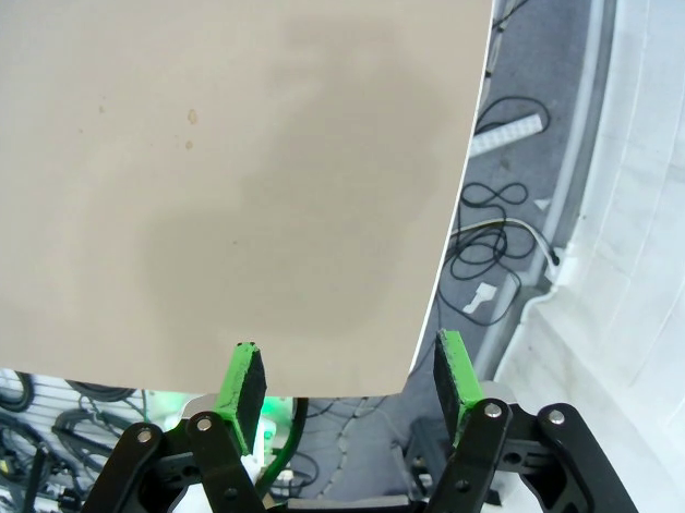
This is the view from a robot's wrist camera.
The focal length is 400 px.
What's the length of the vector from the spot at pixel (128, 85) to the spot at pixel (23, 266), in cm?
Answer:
20.8
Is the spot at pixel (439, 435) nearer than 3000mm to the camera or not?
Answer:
Yep.
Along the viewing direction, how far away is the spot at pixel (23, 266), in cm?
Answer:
29.6
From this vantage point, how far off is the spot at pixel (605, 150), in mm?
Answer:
1170
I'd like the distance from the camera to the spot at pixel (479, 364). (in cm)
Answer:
170.0
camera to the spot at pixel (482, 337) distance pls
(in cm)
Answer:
168.2
